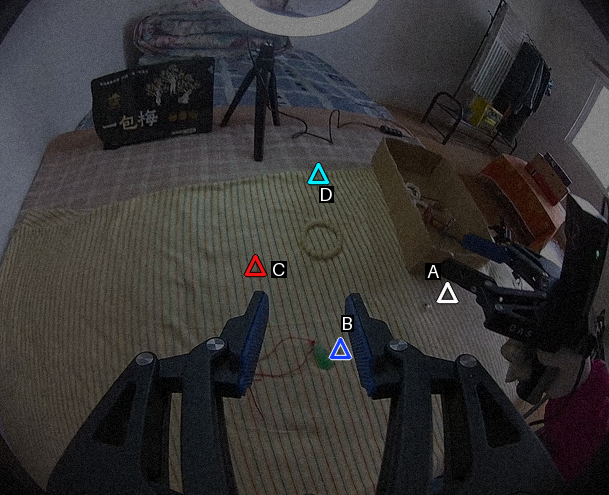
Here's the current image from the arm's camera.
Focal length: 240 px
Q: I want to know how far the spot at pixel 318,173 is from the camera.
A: 38.4 cm
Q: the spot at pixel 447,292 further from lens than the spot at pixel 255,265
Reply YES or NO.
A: YES
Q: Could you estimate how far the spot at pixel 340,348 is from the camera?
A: 24.0 cm
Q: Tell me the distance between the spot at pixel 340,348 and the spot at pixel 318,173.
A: 27.0 cm
